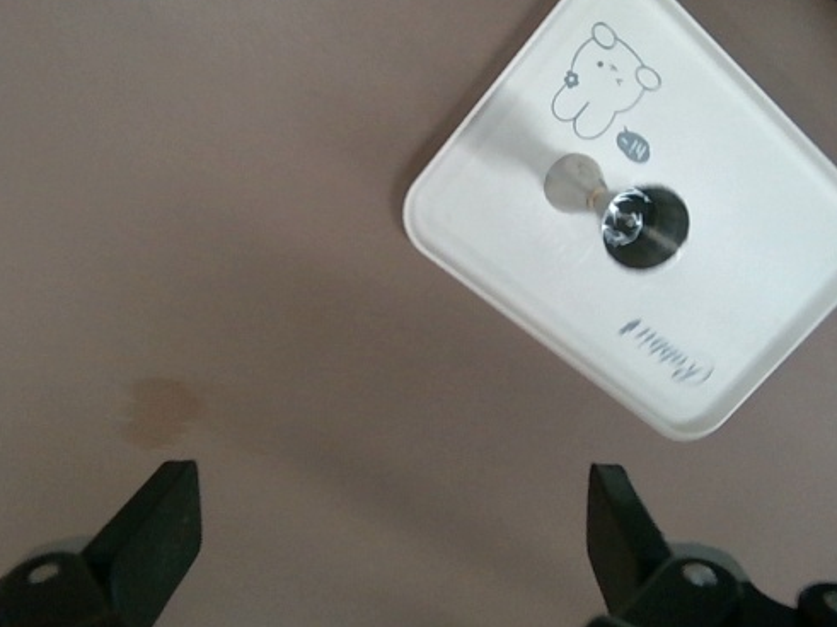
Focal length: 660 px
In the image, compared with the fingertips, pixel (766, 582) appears lower.
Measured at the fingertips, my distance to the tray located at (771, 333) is 43 cm.
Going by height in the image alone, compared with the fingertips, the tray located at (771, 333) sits higher.
